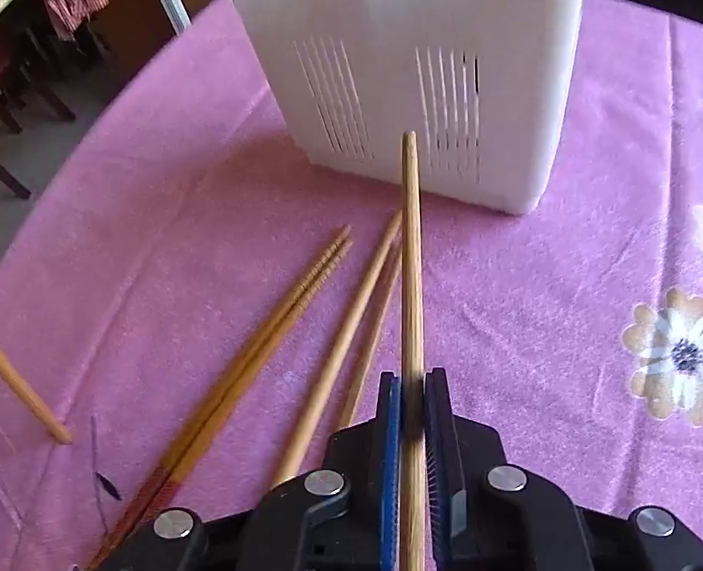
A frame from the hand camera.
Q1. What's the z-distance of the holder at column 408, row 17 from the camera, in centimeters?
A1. 13.4 cm, roughly.

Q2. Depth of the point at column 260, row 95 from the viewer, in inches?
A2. Approximately 11.7 in.

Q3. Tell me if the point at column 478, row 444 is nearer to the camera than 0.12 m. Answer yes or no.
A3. yes

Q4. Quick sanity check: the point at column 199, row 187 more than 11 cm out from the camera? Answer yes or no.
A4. yes

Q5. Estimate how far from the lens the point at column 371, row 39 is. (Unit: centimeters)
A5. The depth is 14.9 cm.

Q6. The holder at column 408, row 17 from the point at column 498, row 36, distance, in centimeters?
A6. Roughly 2.9 cm in a straight line.

